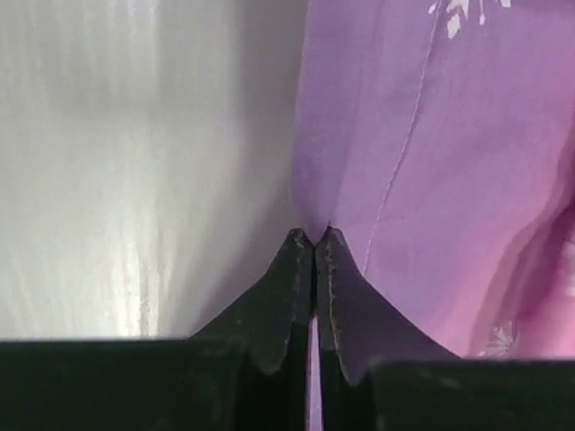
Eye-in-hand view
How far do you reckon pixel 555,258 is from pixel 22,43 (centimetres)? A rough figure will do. 21
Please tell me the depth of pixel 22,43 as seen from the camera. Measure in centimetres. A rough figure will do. 14
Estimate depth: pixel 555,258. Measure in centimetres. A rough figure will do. 23
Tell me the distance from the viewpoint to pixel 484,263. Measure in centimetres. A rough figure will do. 22
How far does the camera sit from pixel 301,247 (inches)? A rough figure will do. 5
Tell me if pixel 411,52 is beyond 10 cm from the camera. yes
